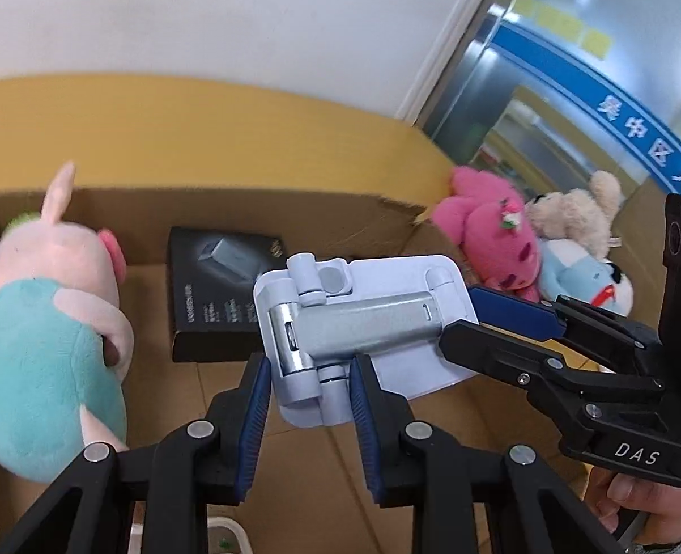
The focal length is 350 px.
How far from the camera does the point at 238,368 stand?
0.25 m

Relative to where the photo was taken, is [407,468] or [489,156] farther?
[489,156]

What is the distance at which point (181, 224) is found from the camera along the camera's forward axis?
0.26 m

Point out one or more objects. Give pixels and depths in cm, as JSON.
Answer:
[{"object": "teal-and-pink plush", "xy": [47, 332], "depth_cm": 11.3}, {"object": "black carton", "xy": [217, 292], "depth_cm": 23.5}, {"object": "folded grey phone stand", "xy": [353, 326], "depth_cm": 12.4}]

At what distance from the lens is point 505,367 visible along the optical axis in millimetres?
120

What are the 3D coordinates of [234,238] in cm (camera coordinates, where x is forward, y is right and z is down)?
(27.7, -8.7, -3.2)

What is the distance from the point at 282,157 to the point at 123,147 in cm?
23.7

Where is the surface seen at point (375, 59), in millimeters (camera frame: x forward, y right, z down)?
(751, 99, -541)

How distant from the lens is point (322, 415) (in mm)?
120

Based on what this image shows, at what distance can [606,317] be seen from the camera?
0.16 metres

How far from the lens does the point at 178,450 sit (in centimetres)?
6.6

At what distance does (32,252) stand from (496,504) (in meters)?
0.23

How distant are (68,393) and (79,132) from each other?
0.42 metres

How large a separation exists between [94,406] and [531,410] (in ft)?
1.11

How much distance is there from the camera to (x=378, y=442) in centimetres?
7.7

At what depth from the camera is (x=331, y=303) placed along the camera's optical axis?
0.427 feet

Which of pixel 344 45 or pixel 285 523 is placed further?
pixel 344 45

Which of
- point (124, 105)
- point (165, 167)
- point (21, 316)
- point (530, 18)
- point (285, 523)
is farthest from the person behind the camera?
point (530, 18)
